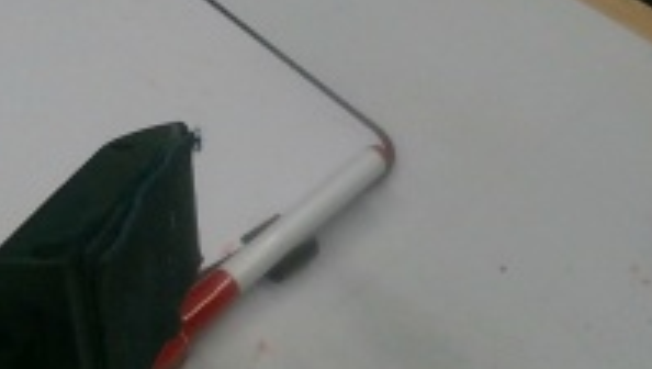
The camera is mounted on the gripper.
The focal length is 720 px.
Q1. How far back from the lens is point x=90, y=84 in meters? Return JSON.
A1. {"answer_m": 0.265}

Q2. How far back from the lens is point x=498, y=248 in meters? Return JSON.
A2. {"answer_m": 0.253}

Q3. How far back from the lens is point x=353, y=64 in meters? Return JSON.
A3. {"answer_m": 0.317}

